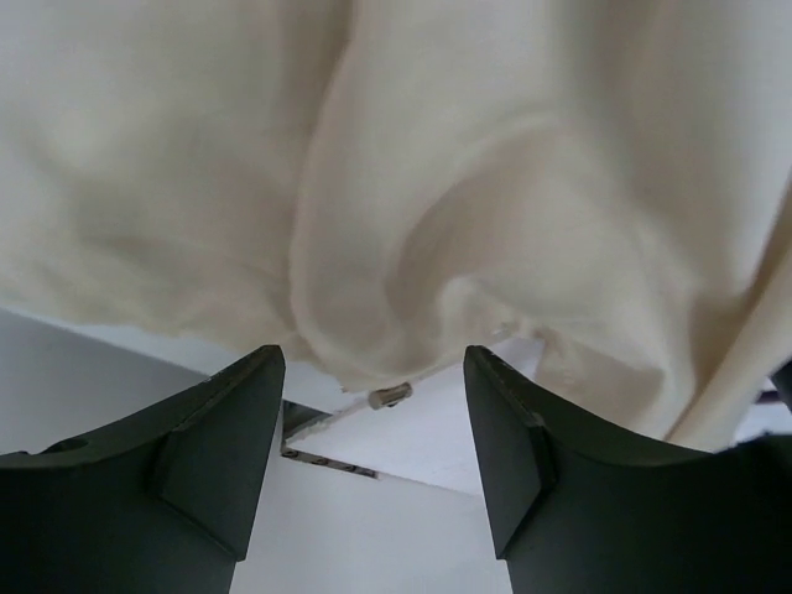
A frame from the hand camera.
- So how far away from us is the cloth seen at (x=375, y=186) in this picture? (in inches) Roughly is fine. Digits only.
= 5
